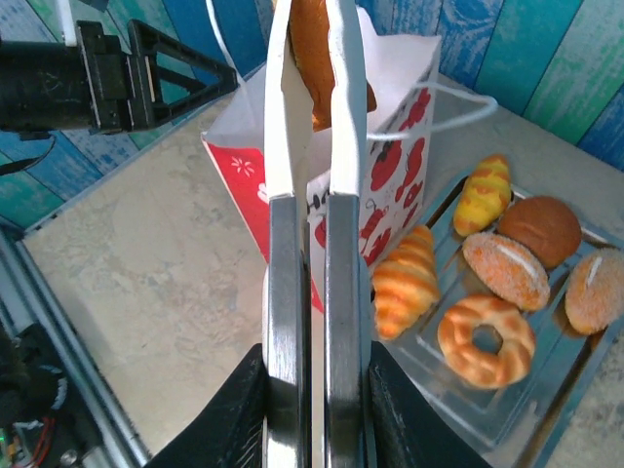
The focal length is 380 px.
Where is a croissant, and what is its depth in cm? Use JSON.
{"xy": [486, 194], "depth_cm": 49.8}
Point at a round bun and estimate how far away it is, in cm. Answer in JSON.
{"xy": [542, 223], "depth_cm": 46.3}
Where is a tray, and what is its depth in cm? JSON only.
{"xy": [514, 424], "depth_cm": 41.1}
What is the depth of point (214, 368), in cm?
47.6
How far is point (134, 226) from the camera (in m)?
0.590
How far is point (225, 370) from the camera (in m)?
0.473
